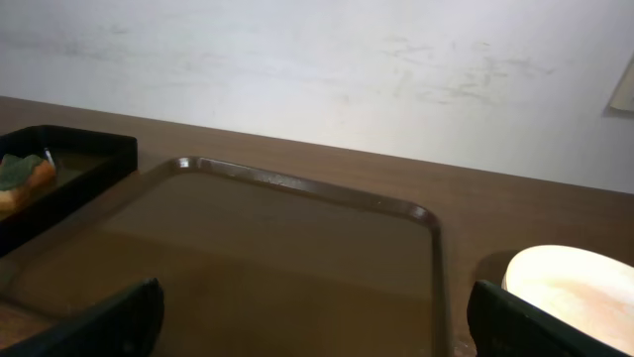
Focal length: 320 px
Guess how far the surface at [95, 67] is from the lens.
Along the camera's viewing axis, the surface at [95, 67] is 0.657 m out.
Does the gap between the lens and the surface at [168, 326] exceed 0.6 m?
No
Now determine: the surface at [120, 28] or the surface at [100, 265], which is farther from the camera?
Between the surface at [120, 28] and the surface at [100, 265], the greater distance from the camera belongs to the surface at [120, 28].
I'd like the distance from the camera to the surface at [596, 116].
The camera is separated from the surface at [596, 116] by 0.504 m.
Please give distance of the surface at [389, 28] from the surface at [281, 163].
Measured in 3D, the distance from the surface at [389, 28] to the surface at [281, 163] is 0.278 m.
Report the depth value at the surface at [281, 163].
From where the picture was taken, the surface at [281, 163] is about 0.546 m away.
